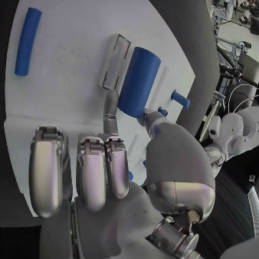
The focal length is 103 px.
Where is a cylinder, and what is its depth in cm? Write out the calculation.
Position in the image: (139, 80)
Edges: (125, 78), (152, 87)
Span in the image = √((152 − 125)² + (87 − 78)²) = 28 px
True span ≈ 3.1 cm
Depth = focal length × true span ÷ span in the image = 103 × 3.1 ÷ 28 = 11.4 cm
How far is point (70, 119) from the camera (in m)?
0.125
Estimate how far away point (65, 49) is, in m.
0.088
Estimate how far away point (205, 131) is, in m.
1.329
